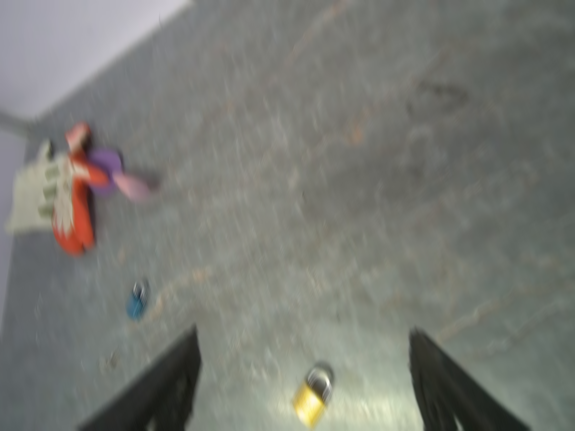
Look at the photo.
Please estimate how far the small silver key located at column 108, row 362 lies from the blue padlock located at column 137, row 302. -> 10.8 cm
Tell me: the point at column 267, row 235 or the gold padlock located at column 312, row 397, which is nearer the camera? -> The gold padlock located at column 312, row 397
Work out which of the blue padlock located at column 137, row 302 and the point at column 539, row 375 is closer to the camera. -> The point at column 539, row 375
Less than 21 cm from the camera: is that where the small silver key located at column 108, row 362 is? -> Nope
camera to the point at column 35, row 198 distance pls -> 55.4 cm
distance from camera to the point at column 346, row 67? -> 25.0 cm
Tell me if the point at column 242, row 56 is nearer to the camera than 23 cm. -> Nope
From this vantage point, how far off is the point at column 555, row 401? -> 14.9 cm
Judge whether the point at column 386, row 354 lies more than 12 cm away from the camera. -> Yep
